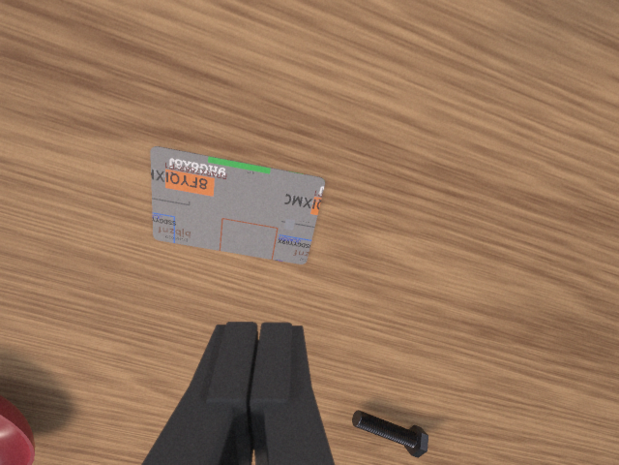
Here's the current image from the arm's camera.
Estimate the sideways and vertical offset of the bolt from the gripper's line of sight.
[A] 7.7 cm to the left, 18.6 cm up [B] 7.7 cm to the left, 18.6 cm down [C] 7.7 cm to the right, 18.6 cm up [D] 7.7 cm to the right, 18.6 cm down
D
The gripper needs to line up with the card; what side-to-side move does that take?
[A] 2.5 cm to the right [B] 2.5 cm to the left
B
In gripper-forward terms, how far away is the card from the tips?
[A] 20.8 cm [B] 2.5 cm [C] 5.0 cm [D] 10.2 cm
D
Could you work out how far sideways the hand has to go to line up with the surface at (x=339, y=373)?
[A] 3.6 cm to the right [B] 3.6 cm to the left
A
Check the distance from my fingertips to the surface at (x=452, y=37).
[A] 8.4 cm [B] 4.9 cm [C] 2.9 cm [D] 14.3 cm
D
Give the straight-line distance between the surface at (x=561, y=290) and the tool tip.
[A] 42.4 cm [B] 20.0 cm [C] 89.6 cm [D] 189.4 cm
B
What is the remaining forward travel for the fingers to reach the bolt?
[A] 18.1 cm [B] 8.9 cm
B
